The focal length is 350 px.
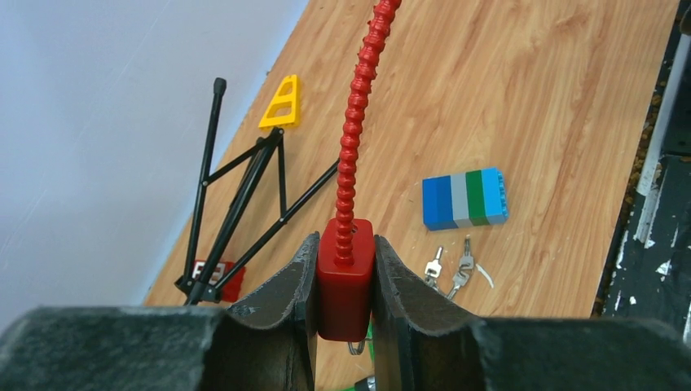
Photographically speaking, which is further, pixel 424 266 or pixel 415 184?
pixel 415 184

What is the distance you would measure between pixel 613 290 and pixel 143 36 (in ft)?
2.595

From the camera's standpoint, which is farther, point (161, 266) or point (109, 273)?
point (161, 266)

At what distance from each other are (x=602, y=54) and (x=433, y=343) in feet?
1.857

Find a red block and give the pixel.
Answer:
[345, 281]

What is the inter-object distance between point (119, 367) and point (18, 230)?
72.4 centimetres

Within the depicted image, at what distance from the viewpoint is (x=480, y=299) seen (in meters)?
0.417

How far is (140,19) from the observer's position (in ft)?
2.002

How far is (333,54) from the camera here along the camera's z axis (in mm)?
731

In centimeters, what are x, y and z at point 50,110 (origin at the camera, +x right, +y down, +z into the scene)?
(-47.2, -13.8, 54.5)

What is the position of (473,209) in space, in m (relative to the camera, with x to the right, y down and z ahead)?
(0.149, 0.013, 0.430)

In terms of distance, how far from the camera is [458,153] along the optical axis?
19.93 inches

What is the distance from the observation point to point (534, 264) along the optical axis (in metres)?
0.404

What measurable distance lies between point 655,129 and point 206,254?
2.336 ft

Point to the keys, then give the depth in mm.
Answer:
(466,262), 436 mm

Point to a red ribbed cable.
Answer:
[359,122]

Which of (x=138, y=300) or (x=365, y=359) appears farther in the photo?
(x=138, y=300)

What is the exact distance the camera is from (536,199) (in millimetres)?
431

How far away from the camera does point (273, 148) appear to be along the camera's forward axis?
59.5 centimetres

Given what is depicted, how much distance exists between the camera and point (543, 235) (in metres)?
0.412
